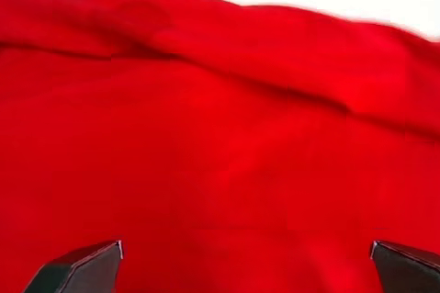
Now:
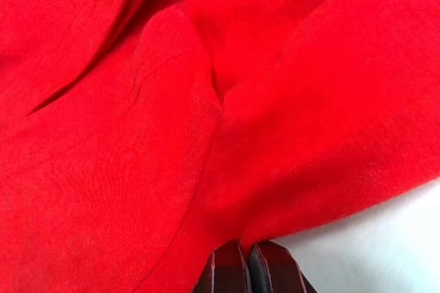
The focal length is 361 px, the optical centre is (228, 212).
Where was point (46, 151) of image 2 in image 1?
out of view
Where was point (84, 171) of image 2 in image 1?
out of view
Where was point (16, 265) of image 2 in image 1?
out of view
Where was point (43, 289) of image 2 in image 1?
out of view
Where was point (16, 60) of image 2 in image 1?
out of view
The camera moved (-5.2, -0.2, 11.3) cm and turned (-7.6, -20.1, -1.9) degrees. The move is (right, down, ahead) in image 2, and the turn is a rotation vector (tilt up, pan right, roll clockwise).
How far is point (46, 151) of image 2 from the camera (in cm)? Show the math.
In image 1: out of view, so can't triangulate
Depth ≈ 13.7 cm
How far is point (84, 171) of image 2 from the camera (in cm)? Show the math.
In image 1: out of view, so can't triangulate
Depth ≈ 12.6 cm
